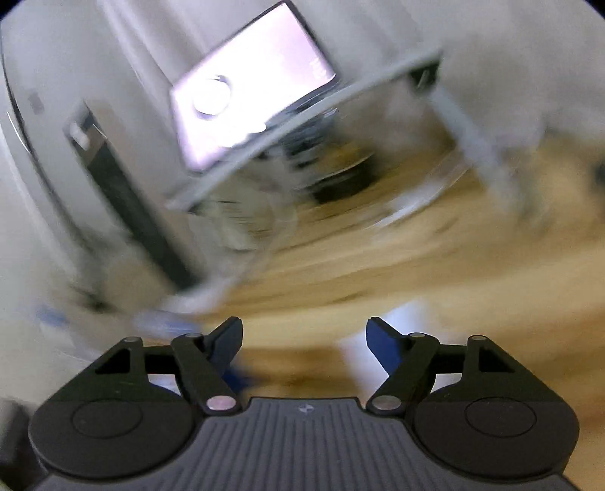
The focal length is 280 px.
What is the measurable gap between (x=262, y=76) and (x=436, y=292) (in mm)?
317

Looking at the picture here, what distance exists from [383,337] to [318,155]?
23.61 inches

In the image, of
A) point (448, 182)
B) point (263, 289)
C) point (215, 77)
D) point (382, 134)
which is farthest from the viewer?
point (382, 134)

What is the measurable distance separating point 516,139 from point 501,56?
0.189 metres

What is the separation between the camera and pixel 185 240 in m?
0.577

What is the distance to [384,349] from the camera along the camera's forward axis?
103 millimetres

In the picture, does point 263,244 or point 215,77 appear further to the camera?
point 263,244

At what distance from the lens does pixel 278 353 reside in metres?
0.317

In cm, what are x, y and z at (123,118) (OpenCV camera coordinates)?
(-57.0, -43.3, 67.1)

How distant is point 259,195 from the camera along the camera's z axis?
80.0 cm

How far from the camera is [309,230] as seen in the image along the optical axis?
24.03 inches

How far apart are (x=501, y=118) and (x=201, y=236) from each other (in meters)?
0.703

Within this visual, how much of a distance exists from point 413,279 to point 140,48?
3.234 feet

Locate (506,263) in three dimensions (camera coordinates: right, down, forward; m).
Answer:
(0.193, 0.007, 0.218)

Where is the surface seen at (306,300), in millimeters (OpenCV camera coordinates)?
(3, 61, 383)

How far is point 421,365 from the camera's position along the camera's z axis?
0.071 m

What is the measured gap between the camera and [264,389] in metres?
0.275

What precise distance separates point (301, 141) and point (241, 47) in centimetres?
34.9

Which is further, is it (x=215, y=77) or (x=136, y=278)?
(x=136, y=278)

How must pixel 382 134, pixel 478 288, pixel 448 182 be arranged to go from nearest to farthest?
1. pixel 478 288
2. pixel 448 182
3. pixel 382 134

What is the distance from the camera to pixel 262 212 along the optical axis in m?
0.775

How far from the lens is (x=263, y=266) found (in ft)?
1.933

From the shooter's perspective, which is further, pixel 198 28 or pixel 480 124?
pixel 198 28
